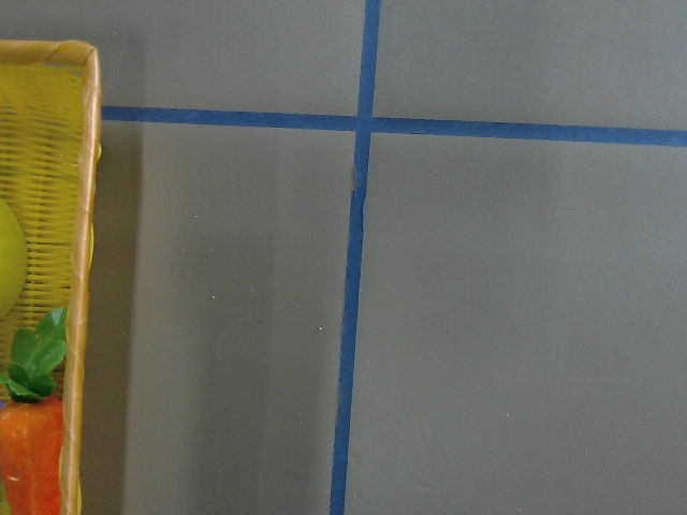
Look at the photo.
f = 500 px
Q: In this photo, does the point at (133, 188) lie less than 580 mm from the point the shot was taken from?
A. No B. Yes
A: B
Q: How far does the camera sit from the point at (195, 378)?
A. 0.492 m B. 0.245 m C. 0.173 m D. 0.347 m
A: D
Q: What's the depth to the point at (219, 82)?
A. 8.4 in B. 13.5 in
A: B
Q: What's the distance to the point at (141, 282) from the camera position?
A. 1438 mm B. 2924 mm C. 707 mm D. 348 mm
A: D
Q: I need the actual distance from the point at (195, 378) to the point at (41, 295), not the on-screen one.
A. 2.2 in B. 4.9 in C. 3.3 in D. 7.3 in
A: B
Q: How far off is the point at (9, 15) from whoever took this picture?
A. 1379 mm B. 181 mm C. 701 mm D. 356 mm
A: D
